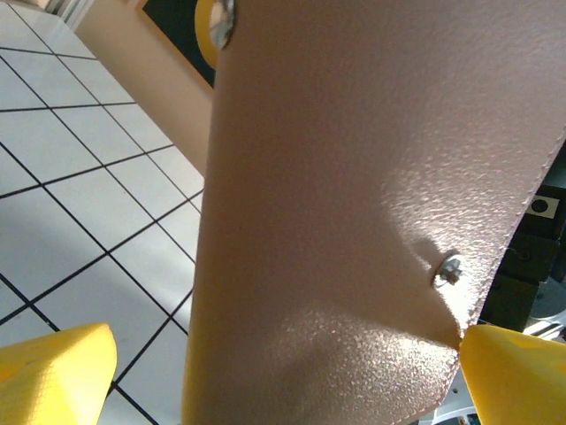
From the viewpoint of this photo, point (x=458, y=97) is 6 cm away.
From the viewpoint of this photo, point (x=554, y=180) is 20 cm away.
From the viewpoint of this photo, point (x=100, y=319) is 33 cm away.
From the viewpoint of this photo, point (x=182, y=239) is 49 cm away.
From the viewpoint of this photo, point (x=76, y=333) is 8 cm away.
From the viewpoint of this photo, point (x=463, y=320) is 9 cm away.
The range from the camera to point (x=280, y=338) is 7 cm.
The vector from point (x=280, y=338) to point (x=554, y=180) has a length of 21 cm.
